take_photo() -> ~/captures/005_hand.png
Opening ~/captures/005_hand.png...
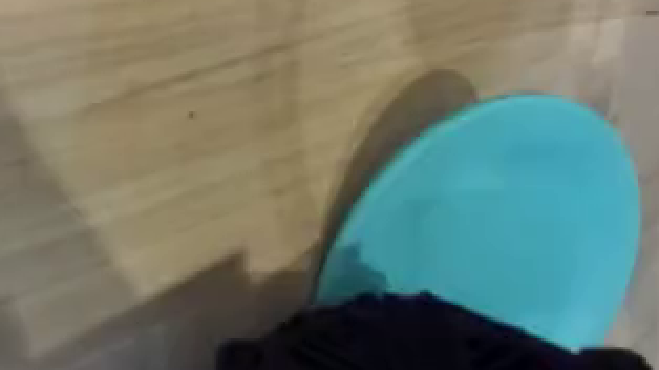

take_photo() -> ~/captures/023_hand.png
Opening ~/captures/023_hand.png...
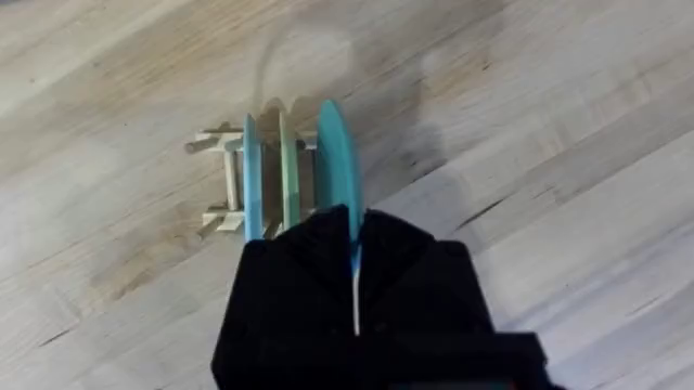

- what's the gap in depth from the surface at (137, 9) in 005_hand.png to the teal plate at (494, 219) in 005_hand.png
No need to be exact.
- Something like 9 centimeters.
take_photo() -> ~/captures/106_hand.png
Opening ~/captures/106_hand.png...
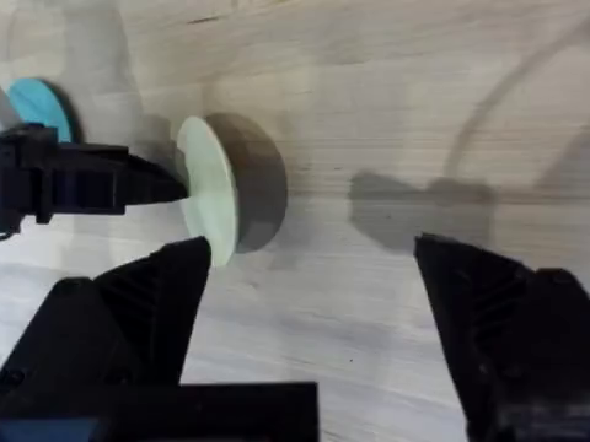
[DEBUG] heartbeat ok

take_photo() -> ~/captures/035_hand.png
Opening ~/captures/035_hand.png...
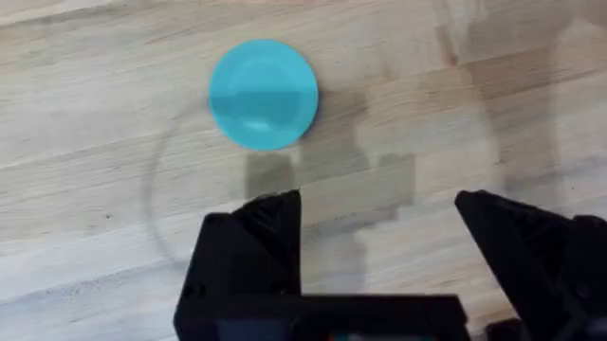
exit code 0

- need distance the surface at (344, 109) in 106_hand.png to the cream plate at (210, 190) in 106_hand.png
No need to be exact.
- 12 centimeters or so.
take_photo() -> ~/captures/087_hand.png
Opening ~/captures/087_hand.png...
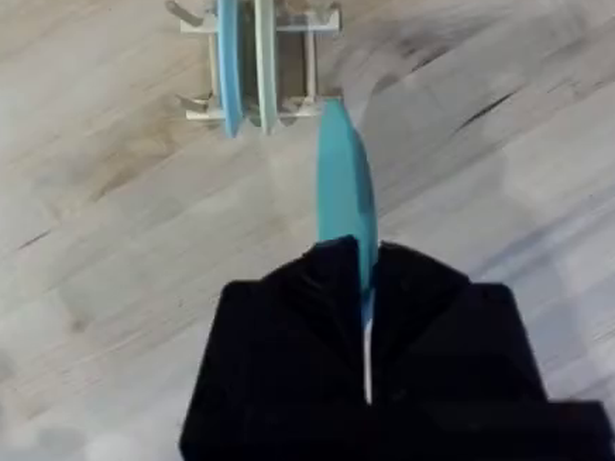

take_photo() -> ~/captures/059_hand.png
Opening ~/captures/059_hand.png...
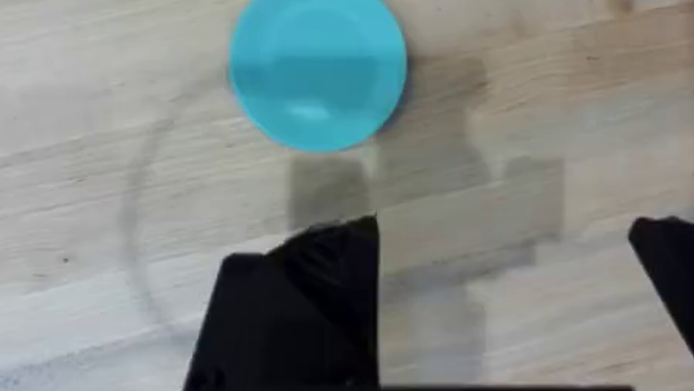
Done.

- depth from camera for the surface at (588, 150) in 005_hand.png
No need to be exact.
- The depth is 22 centimeters.
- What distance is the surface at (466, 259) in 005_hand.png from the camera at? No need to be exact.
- Its depth is about 22 centimeters.
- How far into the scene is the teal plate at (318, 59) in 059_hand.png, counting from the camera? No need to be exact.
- I'd estimate 37 centimeters.
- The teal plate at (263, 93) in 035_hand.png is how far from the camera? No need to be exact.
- It's 37 centimeters away.
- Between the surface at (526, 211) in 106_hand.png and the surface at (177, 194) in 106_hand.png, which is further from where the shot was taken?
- The surface at (177, 194) in 106_hand.png is farther.
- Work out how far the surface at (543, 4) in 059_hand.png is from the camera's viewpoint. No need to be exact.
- Its depth is about 37 centimeters.
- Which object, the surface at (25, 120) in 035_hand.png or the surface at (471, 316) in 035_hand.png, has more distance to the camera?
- The surface at (471, 316) in 035_hand.png lies farther out.
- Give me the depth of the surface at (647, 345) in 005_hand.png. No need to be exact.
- Depth: 64 centimeters.
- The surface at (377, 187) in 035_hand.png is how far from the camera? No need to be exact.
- Looks like 40 centimeters.
